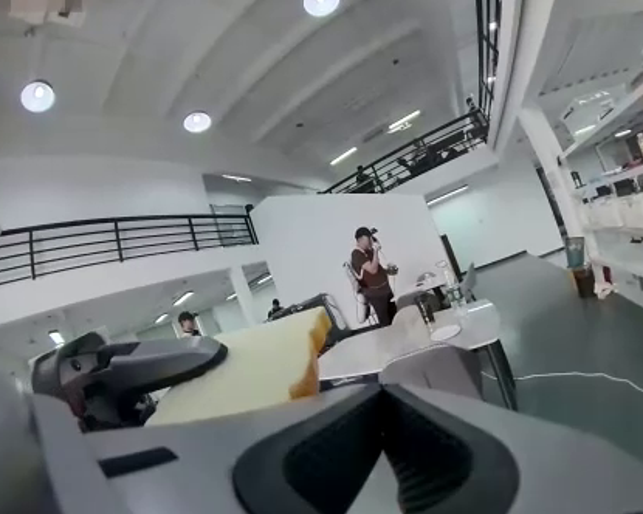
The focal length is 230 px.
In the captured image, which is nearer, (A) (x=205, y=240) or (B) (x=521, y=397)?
(B) (x=521, y=397)

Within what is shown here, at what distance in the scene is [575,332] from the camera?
1148 mm

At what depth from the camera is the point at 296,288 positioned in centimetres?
499.1

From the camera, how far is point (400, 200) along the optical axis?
3.852 meters

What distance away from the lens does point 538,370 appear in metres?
1.078

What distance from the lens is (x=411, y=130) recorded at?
5.457m

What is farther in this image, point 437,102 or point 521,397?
point 437,102

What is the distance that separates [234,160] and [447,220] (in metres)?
5.474

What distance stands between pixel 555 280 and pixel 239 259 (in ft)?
19.209

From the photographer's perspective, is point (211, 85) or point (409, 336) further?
point (211, 85)

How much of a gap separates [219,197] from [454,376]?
20.269ft

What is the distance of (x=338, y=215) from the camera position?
175.79 inches

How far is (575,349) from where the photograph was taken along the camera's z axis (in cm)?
99.6

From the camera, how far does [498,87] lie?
2.063 m

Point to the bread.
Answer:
(247, 363)

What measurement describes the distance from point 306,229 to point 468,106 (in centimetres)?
469.1

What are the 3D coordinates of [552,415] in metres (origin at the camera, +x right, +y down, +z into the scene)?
(1.190, 0.868, 0.693)

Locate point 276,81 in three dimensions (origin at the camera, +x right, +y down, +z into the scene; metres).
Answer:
(-1.061, -3.533, 4.289)
